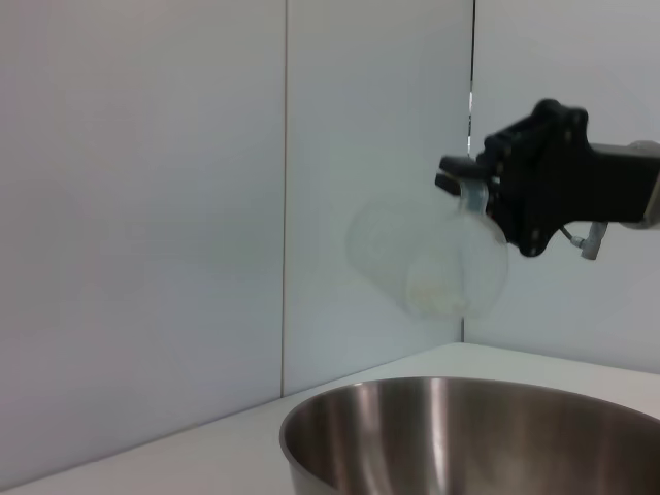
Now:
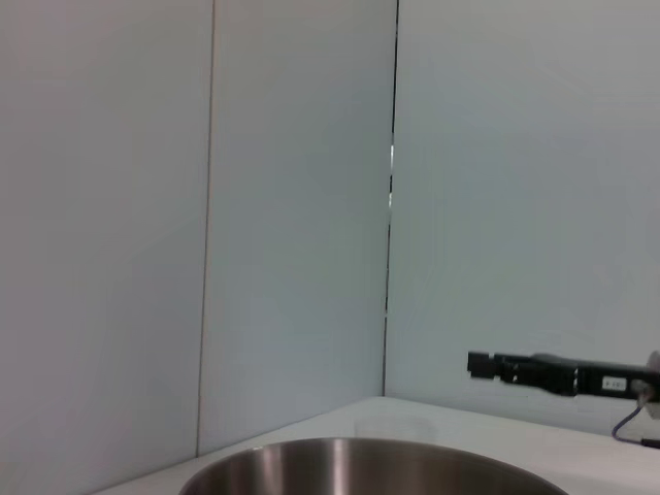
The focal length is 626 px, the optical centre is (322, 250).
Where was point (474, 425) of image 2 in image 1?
[562, 370]
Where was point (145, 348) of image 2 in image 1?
[232, 290]
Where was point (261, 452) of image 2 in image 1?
[359, 388]
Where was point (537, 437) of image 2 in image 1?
[631, 383]
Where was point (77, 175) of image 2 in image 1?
[162, 118]
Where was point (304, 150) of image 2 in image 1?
[382, 88]
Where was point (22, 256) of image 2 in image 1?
[113, 199]
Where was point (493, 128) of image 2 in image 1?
[584, 57]
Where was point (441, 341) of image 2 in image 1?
[525, 286]
